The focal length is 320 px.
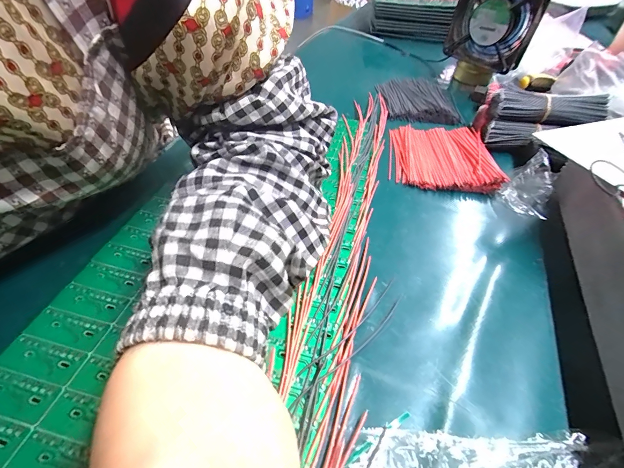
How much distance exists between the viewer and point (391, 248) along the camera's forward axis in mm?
280

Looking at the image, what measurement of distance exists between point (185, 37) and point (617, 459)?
1.055 ft

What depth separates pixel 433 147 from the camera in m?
0.386

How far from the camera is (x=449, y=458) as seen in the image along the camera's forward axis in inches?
6.59

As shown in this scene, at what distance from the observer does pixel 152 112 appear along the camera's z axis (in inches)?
10.07

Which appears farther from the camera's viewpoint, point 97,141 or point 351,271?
point 351,271

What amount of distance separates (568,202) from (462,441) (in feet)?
0.798

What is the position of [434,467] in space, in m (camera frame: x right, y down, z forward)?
(0.063, 0.119, 0.164)

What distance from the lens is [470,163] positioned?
358 mm

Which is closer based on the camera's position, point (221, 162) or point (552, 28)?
point (221, 162)

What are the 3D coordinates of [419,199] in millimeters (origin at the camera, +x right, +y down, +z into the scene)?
(110, -35, 331)

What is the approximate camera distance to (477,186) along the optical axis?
13.19 inches

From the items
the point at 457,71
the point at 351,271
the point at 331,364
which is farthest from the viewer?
the point at 457,71

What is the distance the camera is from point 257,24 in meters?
0.205

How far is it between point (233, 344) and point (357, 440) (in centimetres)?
9.3

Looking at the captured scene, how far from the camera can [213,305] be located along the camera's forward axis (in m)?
0.149

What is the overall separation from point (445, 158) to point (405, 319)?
22.0cm

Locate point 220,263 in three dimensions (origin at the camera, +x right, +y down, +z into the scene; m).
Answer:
(-0.045, 0.015, 0.159)

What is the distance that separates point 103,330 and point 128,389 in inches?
4.20

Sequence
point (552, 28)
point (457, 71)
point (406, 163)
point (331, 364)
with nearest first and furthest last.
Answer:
point (331, 364)
point (406, 163)
point (457, 71)
point (552, 28)

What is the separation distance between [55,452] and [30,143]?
0.162 meters

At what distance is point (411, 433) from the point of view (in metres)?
0.177

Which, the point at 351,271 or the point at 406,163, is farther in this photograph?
the point at 406,163
